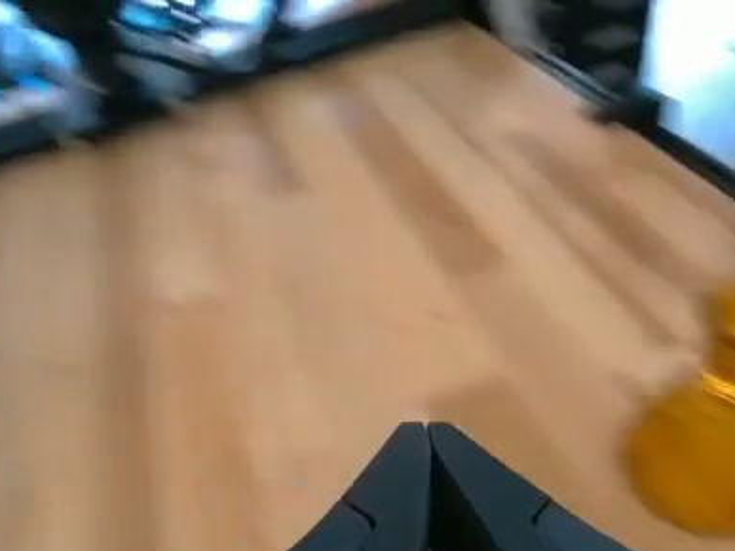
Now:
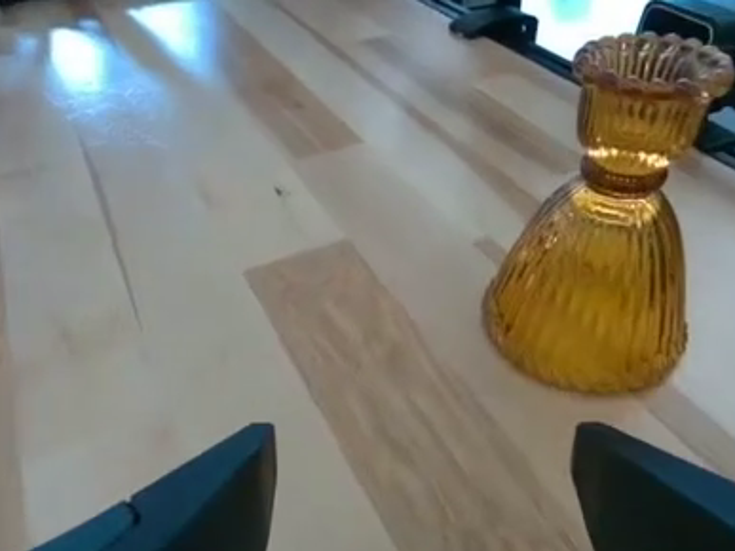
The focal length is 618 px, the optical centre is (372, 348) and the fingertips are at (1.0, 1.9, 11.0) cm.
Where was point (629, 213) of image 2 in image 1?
out of view
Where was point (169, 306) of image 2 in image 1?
[362, 436]
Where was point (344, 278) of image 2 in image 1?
[502, 413]
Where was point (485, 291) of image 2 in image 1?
[621, 429]
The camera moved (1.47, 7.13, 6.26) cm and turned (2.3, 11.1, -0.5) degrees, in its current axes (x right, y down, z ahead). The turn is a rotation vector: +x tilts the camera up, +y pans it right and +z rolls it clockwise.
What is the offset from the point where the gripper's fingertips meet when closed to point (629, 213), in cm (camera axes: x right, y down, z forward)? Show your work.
In image 1: out of view, so can't triangulate
Depth ≈ 18.3 cm
Right of the camera = (x - centre x) * depth / focal length = (629 - 372) * 18.3 / 618 = 7.6 cm
Down from the camera = (y - centre y) * depth / focal length = (213 - 348) * 18.3 / 618 = -4.0 cm
From the fingertips = (right, down, depth) - fingertips = (7.6, -4.0, 18.3) - (1.0, 1.9, 11.0) = (6.6, -5.9, 7.3) cm
Would the fingertips close on that exact spot? no
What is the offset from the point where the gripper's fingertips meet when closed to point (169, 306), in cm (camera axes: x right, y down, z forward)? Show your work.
In image 1: (362, 436)
Lens distortion: small
Without the rotation = (362, 436) rotated by (-2.3, -11.1, 0.5) degrees = (239, 463)
Disparity in y = 463 - 306 = 157 px
Pixels from centre = 463 - 348 = 115 px
Depth = (focal length * move down - pixels from centre * move ahead) / disparity = (618 * 7.13 - 115 * 6.26) / 157 = (4406.34 - 719.9) / 157 = 3686.44 / 157 = 23.5 cm
Right of the camera = (x - centre x) * depth / focal length = (169 - 372) * 23.5 / 618 = -7.7 cm
Down from the camera = (y - centre y) * depth / focal length = (306 - 348) * 23.5 / 618 = -1.6 cm
From the fingertips = (right, down, depth) - fingertips = (-7.7, -1.6, 23.5) - (1.0, 1.9, 11.0) = (-8.7, -3.5, 12.5) cm
Would the fingertips close on that exact spot? no
